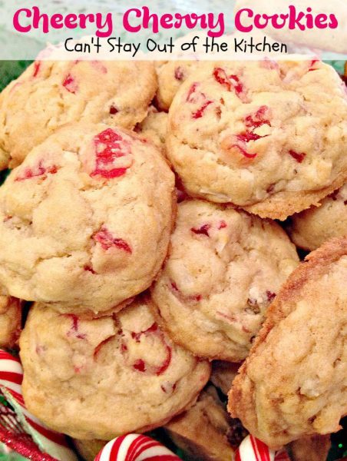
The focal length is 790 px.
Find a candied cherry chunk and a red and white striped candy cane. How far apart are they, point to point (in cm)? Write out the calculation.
Candied cherry chunk: pixel (249, 131), depth ≈ 26.4 cm
Red and white striped candy cane: pixel (135, 449), depth ≈ 26.4 cm
Offset across the image ≈ 11.3 cm
Depth offset = 26.4 - 26.4 = 0.0 cm
Straight-line distance = √(offset across the image² + depth offset²) = √(11.3² + 0.0²) = 11.3 cm
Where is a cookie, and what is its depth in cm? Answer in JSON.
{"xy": [106, 373], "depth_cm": 27.5}
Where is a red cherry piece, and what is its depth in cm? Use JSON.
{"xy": [140, 362], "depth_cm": 27.7}
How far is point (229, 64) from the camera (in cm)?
28.0
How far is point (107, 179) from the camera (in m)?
0.260
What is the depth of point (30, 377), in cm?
28.5
